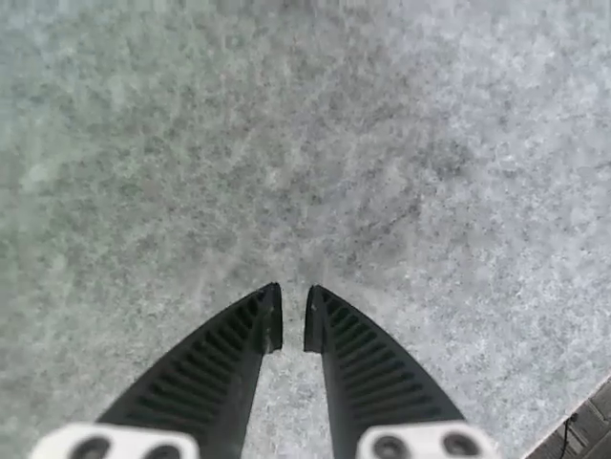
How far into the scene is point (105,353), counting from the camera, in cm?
12.4 cm.
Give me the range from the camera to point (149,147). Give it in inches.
4.6 in.
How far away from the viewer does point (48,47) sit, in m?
0.110 m.
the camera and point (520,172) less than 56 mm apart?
No.
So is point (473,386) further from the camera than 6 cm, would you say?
Yes.
